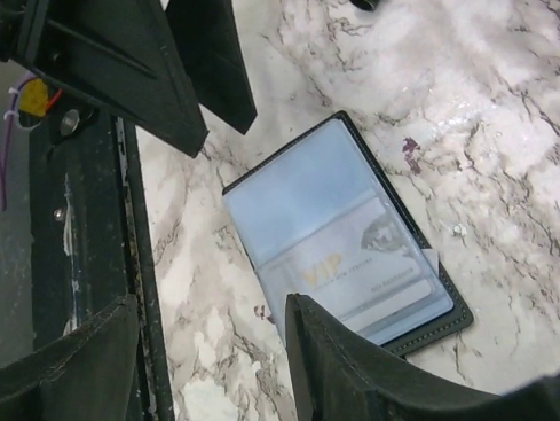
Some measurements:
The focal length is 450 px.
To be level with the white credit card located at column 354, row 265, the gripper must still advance 8 centimetres.
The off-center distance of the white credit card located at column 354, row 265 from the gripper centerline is 8 centimetres to the right.
